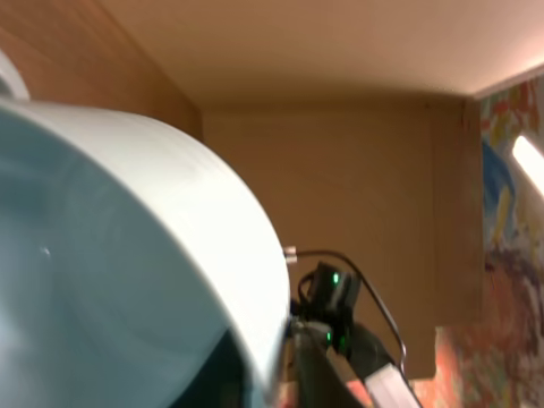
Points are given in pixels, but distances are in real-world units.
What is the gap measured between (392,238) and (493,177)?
5.728 feet

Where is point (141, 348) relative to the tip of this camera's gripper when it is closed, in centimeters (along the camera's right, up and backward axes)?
(-4.7, -1.9, -3.8)

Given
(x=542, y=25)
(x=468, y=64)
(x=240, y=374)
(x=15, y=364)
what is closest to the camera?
(x=240, y=374)

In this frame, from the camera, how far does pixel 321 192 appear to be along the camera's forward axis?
3.239 ft

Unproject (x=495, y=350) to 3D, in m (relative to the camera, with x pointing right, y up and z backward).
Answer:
(1.457, -0.955, -2.363)

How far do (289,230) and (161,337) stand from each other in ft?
2.842

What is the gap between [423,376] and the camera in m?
1.032

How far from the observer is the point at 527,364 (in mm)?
2292

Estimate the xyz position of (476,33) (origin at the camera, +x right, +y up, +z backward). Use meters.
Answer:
(0.303, 0.253, -0.539)

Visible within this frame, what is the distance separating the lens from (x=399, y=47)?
1.902ft

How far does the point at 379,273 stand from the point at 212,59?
0.704m

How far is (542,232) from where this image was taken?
221.9 centimetres

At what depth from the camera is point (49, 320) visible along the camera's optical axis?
5.12 inches

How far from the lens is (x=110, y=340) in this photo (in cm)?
13.3

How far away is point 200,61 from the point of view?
0.615 metres

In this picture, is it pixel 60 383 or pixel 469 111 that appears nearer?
pixel 60 383

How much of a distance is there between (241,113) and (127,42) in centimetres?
49.0

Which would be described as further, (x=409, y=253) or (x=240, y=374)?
(x=409, y=253)

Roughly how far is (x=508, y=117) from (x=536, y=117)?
147 millimetres

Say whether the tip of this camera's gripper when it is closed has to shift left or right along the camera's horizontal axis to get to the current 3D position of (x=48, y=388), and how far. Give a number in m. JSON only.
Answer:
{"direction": "left", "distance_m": 0.076}

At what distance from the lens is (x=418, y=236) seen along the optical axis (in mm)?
1003

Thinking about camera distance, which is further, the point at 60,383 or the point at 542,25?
the point at 542,25

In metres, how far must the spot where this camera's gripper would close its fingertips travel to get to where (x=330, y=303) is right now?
0.463

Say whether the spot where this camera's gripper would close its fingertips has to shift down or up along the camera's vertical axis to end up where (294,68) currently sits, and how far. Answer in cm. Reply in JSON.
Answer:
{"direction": "up", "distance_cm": 27.9}

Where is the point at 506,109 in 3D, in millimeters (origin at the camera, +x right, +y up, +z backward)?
(1462, 592, -2274)

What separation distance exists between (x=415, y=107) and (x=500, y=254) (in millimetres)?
1830

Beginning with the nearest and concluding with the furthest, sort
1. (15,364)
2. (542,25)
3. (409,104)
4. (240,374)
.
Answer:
(240,374), (15,364), (542,25), (409,104)
